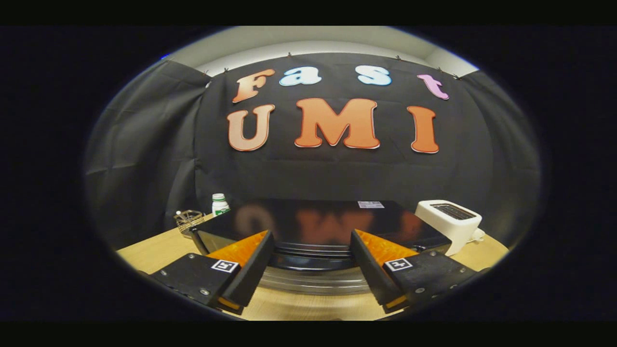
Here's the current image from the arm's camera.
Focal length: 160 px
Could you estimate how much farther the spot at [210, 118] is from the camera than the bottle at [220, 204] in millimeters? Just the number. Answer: 360
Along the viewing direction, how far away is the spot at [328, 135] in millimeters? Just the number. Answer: 661
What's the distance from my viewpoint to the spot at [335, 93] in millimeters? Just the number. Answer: 638
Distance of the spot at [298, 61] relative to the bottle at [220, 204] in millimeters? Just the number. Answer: 909
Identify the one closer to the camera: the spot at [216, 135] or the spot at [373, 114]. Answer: spot at [373, 114]
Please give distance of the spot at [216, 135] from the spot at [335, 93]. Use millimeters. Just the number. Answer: 681
